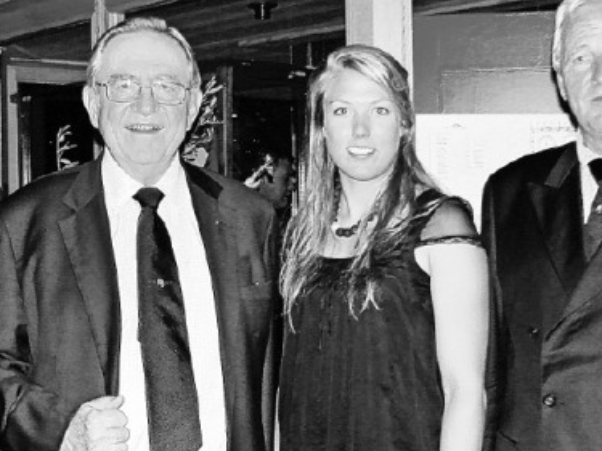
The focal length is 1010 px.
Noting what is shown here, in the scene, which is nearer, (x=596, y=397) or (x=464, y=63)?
(x=596, y=397)

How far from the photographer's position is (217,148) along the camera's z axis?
14.2ft

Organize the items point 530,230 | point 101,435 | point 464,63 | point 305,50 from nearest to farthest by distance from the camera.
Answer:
1. point 101,435
2. point 530,230
3. point 464,63
4. point 305,50

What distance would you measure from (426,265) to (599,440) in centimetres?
51

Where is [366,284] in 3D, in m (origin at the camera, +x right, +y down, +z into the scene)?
(0.14, 0.13, 2.25)

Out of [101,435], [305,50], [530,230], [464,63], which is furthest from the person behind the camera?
[305,50]

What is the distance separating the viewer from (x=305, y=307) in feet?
7.70

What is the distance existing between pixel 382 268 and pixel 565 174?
1.59 ft

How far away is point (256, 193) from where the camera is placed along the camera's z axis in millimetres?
2605

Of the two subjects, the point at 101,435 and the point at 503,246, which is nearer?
the point at 101,435

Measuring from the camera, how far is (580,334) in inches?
87.6

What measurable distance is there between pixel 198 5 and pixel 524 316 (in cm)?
230

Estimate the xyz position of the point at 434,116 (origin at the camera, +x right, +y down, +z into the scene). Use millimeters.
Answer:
(440, -363, 3400)

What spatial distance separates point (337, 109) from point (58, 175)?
0.68 meters

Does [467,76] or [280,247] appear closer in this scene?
[280,247]

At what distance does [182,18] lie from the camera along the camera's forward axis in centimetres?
425

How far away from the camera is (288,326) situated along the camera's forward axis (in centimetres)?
241

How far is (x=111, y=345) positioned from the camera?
219 cm

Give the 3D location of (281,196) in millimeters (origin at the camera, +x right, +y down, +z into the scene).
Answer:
(-84, -125, 4372)

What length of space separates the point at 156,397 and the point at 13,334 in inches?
14.0

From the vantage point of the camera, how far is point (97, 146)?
16.6 ft

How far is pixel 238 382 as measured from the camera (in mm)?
2318

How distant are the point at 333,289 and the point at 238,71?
7.66 feet
